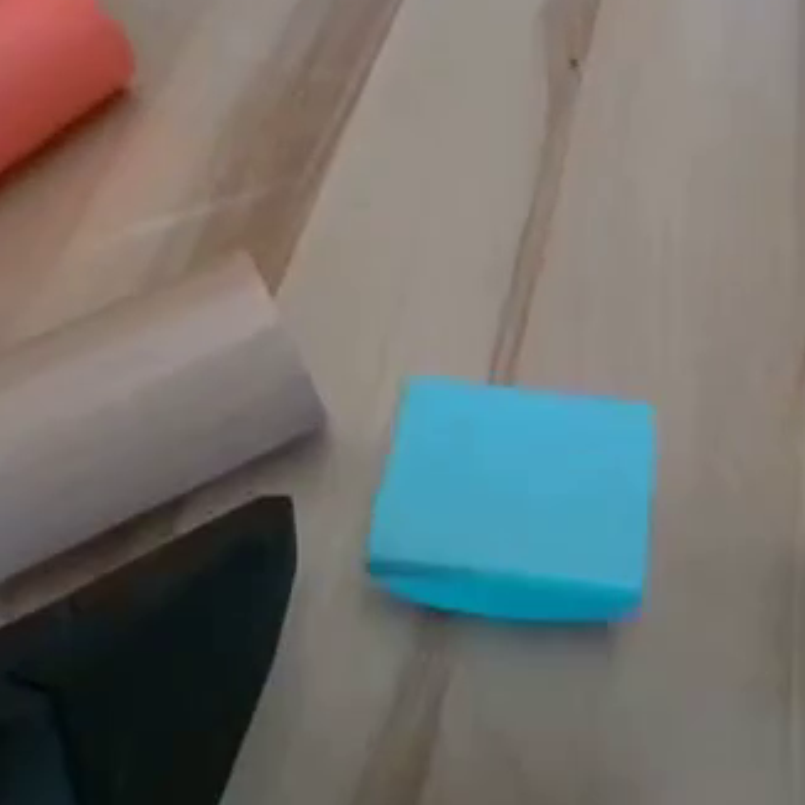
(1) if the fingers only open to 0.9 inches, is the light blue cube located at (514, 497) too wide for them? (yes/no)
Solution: yes
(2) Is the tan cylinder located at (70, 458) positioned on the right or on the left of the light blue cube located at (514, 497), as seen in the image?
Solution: left
